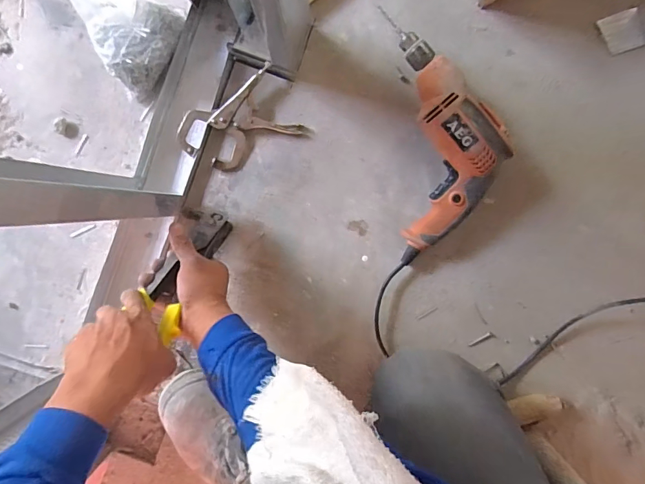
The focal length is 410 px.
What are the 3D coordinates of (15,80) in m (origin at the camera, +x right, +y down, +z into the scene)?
(-0.437, -0.230, 0.581)

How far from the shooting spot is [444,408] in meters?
0.460

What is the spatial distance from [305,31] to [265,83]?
9.3 cm

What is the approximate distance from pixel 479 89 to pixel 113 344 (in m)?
0.567

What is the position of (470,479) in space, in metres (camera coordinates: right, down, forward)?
(0.149, 0.240, 0.423)

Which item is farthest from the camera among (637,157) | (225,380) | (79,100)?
(79,100)

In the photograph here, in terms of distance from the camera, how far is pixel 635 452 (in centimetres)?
63.7

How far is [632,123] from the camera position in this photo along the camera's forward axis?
545 millimetres

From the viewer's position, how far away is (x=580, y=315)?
60.3 centimetres

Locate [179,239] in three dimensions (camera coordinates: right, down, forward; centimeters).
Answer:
(-17.7, -0.3, 50.9)

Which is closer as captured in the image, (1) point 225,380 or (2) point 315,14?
(1) point 225,380

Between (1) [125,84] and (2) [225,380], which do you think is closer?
(2) [225,380]

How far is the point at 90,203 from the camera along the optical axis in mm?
367

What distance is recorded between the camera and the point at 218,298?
49.7cm

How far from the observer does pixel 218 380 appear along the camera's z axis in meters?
0.426

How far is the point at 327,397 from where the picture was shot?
319 mm

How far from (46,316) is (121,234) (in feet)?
0.565

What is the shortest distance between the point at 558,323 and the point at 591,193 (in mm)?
192

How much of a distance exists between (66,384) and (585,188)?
2.105 feet

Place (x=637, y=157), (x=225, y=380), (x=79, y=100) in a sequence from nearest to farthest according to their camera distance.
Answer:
(x=225, y=380) < (x=637, y=157) < (x=79, y=100)

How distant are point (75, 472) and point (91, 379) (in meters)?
0.074

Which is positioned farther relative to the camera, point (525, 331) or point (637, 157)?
point (525, 331)

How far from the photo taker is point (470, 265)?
60.0 centimetres
